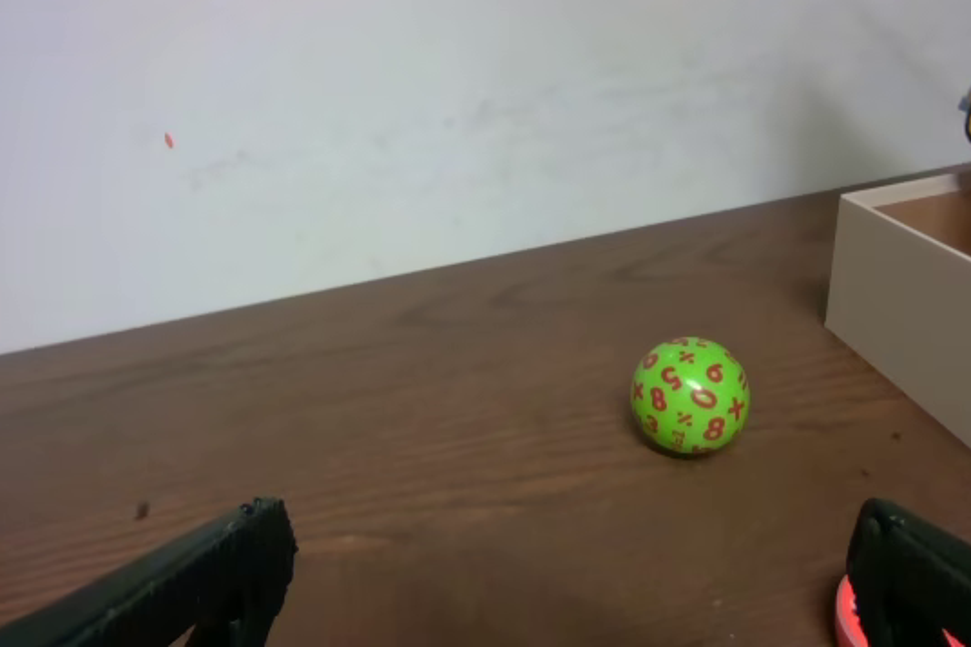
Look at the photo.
**How wide do my fingers need to spread to hold the green numbered ball? No need to be exact.**
6 centimeters

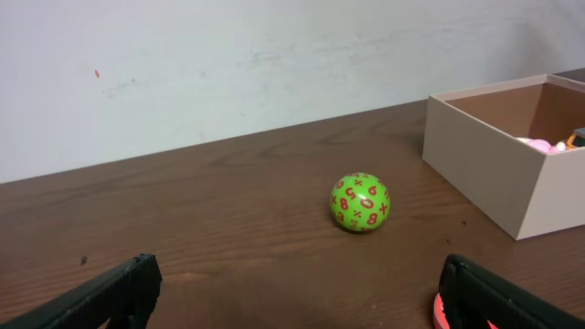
**How wide do my fingers need to spread to hold the green ball? No need to be exact.**
6 centimeters

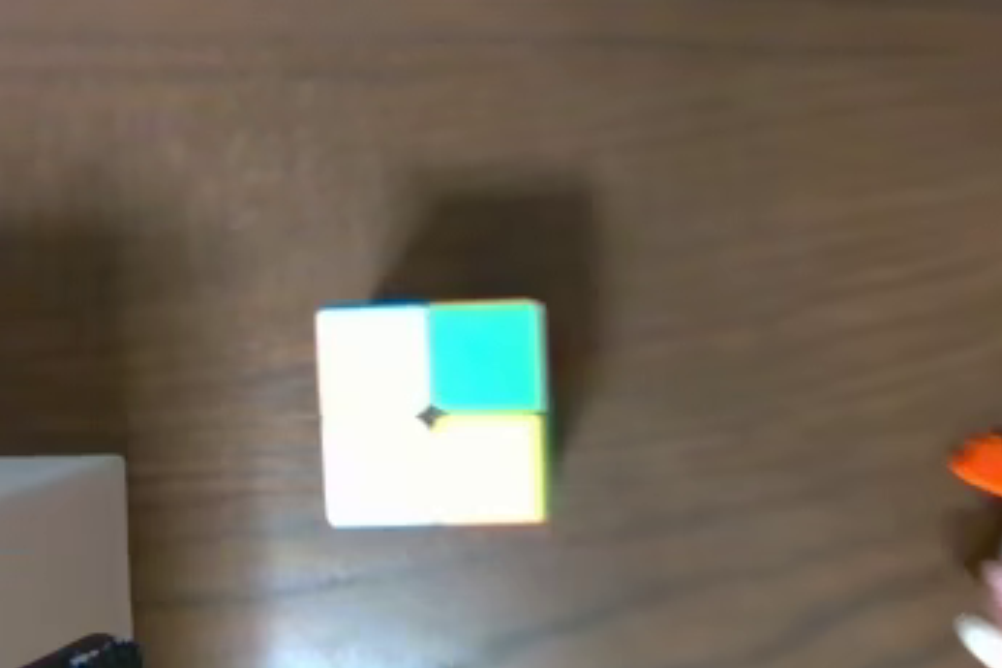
**How wide do my fingers need to spread to hold the multicoloured puzzle cube? No need to be exact.**
5 centimeters

